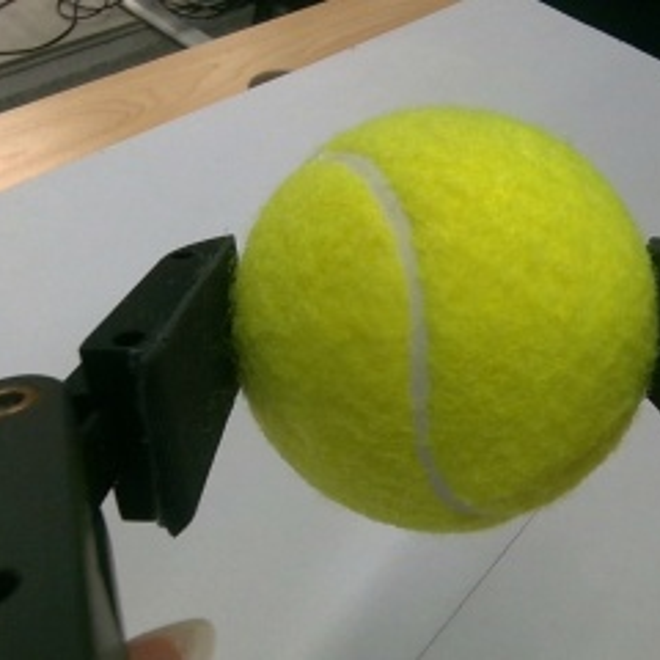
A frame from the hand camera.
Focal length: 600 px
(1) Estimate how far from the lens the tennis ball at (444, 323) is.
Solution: The camera is 3.0 in from the tennis ball at (444, 323).
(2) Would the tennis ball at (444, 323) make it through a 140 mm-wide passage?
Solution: yes
